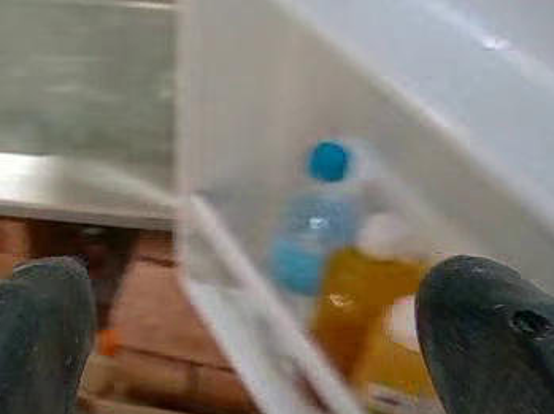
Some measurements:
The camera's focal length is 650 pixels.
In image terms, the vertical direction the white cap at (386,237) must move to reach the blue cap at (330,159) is up.
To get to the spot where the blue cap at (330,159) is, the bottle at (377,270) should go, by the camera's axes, 2.7 centimetres left, 7.1 centimetres up and 1.2 centimetres forward.
